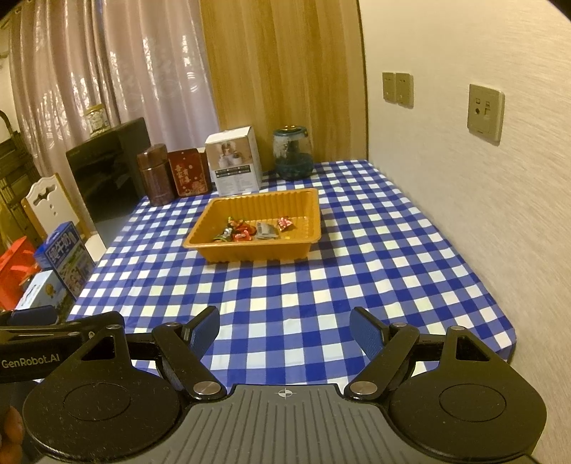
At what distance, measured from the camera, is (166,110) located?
146.1 cm

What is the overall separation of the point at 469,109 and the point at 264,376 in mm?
552

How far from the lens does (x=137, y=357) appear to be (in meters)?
0.08

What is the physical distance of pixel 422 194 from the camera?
1.962ft

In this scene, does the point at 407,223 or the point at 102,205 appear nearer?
the point at 407,223

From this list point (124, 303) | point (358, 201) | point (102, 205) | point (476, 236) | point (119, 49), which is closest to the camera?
point (476, 236)

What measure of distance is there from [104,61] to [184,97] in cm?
67.4

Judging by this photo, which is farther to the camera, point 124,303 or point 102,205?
point 102,205

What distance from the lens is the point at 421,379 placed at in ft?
0.18

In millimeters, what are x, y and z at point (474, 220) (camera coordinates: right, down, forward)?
(357, -50, 412)

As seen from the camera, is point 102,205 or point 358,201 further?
point 102,205

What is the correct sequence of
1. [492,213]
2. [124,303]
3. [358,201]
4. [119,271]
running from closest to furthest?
[492,213] → [124,303] → [119,271] → [358,201]

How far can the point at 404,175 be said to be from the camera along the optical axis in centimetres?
68.0

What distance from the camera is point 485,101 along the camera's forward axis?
0.29 m

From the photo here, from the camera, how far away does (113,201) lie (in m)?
0.99

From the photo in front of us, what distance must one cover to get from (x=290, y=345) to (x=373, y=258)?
0.800 ft

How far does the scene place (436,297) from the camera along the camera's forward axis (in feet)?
1.31

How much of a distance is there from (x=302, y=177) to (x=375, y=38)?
0.52m

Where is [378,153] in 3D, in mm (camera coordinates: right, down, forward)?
(315, -316, 832)

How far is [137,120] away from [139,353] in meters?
1.27

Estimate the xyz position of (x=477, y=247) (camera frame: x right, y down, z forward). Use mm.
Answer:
(365, 2, 413)

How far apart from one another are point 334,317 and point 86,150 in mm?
1128

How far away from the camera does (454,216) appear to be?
47.8cm
